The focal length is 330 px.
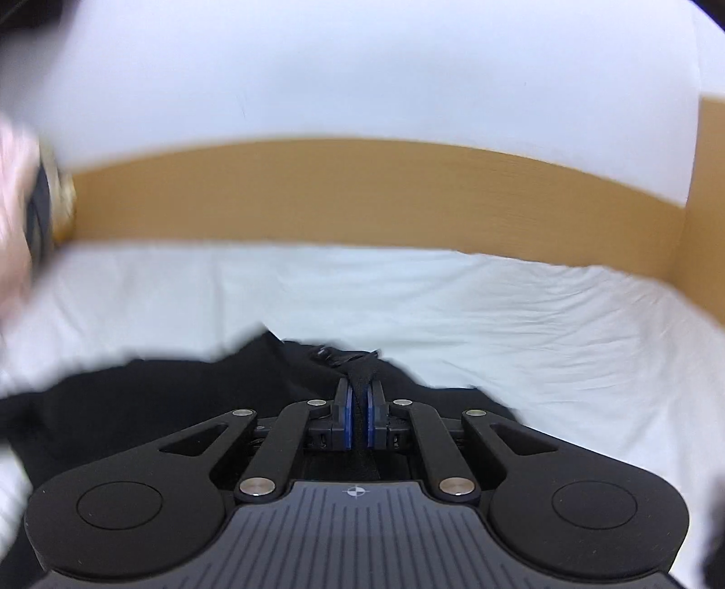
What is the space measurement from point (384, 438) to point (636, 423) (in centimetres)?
26.9

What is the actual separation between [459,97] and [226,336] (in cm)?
52.3

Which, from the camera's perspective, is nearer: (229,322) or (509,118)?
(229,322)

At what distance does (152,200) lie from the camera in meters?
0.585

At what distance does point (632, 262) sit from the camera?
1.775 ft

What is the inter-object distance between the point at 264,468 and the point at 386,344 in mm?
255

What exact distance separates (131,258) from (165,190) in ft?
0.606

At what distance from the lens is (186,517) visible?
0.046m

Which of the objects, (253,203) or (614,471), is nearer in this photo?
(614,471)

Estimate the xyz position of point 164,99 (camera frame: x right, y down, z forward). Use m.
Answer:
(-0.395, -0.430, 0.504)

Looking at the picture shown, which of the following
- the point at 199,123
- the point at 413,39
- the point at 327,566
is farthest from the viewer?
the point at 199,123

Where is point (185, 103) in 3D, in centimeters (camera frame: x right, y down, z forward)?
(-34.0, -40.9, 51.0)

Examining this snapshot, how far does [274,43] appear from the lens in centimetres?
45.1

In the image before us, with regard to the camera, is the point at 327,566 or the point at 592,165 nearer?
the point at 327,566

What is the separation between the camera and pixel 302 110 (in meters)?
0.515

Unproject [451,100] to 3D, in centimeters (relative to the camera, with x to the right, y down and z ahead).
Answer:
(15.9, -36.2, 48.4)

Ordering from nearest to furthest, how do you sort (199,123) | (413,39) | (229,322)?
(229,322)
(413,39)
(199,123)

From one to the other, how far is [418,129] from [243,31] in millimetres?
383

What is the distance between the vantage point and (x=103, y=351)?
0.276 meters

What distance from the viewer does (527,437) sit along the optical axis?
7.2 centimetres

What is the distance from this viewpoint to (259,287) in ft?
1.293

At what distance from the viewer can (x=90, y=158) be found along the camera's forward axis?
565 mm

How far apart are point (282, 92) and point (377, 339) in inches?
18.80
